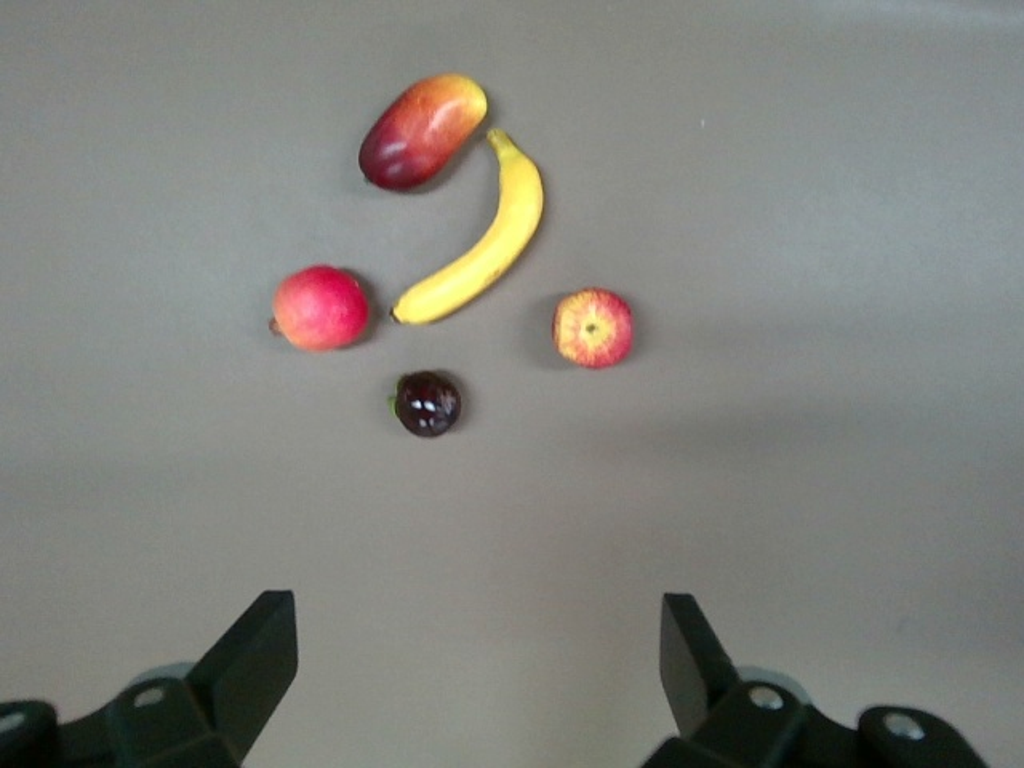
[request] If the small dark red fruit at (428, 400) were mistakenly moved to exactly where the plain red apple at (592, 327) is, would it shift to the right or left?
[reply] right
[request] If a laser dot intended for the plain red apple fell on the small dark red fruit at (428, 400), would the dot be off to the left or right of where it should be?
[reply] left
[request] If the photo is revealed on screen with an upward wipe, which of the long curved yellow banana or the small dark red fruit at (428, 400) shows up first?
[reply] the small dark red fruit
